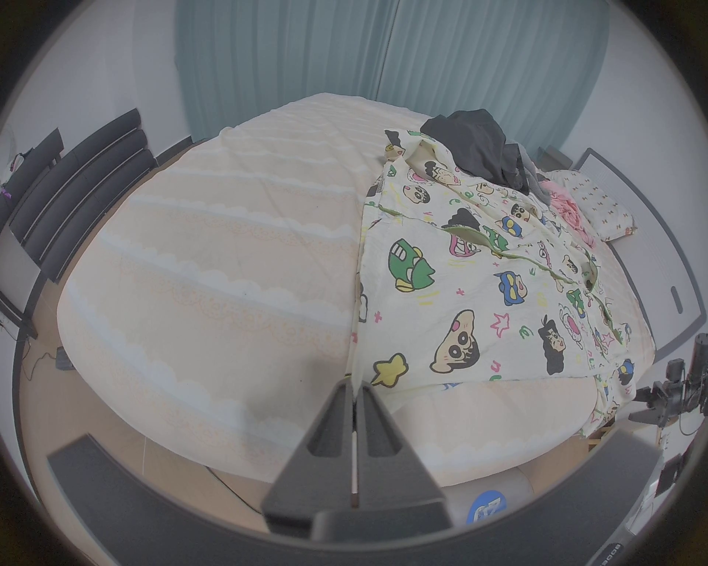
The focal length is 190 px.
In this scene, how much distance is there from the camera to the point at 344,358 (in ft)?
0.361

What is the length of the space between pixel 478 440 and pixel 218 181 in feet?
1.219

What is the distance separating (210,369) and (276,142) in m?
0.367

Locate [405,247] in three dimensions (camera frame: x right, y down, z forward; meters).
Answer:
(0.042, -0.028, 0.147)

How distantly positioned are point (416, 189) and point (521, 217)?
0.236 meters

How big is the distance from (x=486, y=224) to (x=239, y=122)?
6.433 ft

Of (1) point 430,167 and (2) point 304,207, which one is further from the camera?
(1) point 430,167

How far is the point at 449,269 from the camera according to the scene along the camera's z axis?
0.482 ft

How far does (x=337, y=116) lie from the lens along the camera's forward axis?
452 millimetres

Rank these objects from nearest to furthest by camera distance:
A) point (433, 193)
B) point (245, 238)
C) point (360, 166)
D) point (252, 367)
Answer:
point (252, 367)
point (245, 238)
point (433, 193)
point (360, 166)

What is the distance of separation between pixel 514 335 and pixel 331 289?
0.482 ft

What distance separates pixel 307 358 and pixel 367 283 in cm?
6.1

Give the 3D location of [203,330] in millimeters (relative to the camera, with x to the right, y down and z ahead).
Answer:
(-98, 32, 104)

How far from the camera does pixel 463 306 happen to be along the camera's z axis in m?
0.127

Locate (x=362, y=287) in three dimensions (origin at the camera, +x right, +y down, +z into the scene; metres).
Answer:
(0.006, 0.004, 0.125)

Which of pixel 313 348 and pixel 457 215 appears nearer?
pixel 313 348

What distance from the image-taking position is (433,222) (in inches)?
7.22

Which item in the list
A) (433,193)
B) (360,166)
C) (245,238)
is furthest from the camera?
(360,166)

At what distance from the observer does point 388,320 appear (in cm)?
11.6

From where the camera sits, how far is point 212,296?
117 mm

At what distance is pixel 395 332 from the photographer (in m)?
0.112

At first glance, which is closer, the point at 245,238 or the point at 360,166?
the point at 245,238

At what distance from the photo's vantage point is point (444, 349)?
0.109 metres
